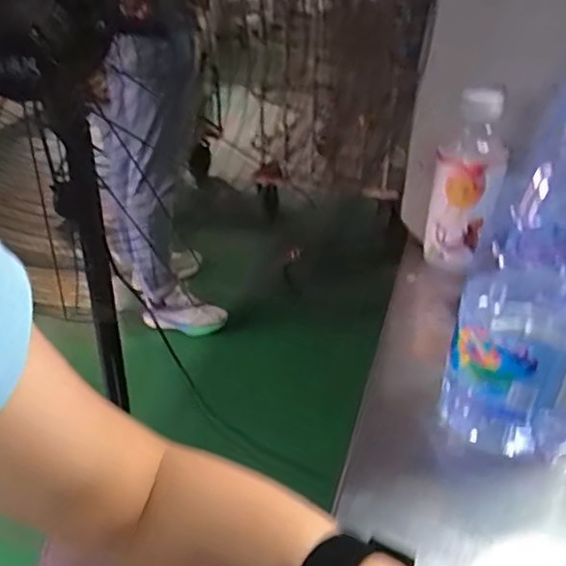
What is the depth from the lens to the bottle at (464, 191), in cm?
62.7
